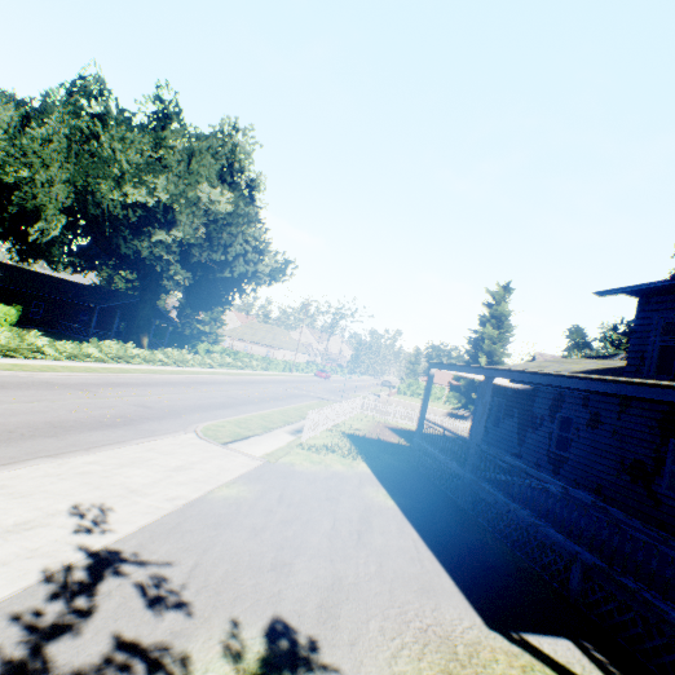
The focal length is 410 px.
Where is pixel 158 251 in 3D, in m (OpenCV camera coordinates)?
(-13.13, -6.30, 30.97)

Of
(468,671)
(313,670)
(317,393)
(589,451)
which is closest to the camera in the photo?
(313,670)

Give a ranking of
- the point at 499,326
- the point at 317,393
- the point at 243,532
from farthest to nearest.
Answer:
the point at 499,326 → the point at 317,393 → the point at 243,532

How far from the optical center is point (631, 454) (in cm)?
1284

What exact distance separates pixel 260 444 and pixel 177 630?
31.8ft

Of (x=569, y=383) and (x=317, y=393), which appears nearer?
(x=569, y=383)

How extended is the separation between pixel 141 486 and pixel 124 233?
26248 millimetres

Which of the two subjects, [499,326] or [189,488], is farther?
[499,326]

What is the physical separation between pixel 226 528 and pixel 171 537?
109 cm

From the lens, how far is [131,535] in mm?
6986

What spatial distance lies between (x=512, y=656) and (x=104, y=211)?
32946 millimetres

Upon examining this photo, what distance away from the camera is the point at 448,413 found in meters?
44.8

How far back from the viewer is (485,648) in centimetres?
589

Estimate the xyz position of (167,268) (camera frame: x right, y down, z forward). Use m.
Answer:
(-12.72, -5.17, 31.58)

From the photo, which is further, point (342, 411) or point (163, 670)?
point (342, 411)

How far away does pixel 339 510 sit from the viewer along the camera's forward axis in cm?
1019

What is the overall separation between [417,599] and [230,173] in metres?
41.0

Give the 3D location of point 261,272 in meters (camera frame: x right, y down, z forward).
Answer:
(-7.10, -6.14, 39.40)

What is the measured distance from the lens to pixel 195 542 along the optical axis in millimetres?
7205

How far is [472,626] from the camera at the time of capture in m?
6.38

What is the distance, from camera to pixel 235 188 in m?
44.5

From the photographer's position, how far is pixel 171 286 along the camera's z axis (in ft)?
109

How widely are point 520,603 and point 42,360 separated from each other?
81.7ft
